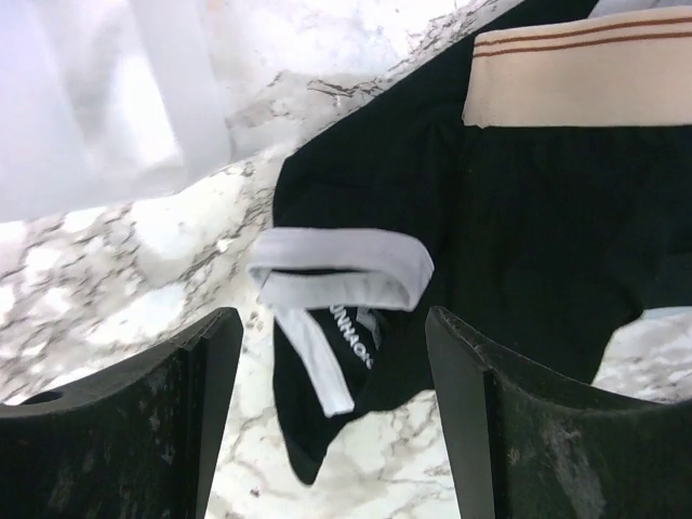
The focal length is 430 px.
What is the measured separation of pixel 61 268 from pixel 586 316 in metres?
0.27

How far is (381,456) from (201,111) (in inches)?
9.19

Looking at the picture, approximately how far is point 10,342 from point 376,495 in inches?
10.14

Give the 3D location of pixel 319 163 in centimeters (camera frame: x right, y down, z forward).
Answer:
(-1.3, -4.3, 18.4)

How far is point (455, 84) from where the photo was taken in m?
0.18

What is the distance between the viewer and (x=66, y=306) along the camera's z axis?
247 mm

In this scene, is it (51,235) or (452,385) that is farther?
(51,235)

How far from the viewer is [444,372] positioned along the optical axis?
0.12 m

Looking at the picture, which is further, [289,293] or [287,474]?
[287,474]

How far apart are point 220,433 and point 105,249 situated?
6.05 inches

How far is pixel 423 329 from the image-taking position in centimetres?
20.5

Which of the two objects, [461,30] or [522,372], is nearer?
[522,372]

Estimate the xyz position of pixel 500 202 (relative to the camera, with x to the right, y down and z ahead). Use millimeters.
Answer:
(64, -25, 180)

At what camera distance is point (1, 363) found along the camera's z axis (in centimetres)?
26.6

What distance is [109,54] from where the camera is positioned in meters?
0.19

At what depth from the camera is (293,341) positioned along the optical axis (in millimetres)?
234

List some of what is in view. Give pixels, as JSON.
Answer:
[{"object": "tan band", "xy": [572, 71]}, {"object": "white waistband", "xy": [343, 267]}]

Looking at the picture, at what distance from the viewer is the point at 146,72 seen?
19.5 cm
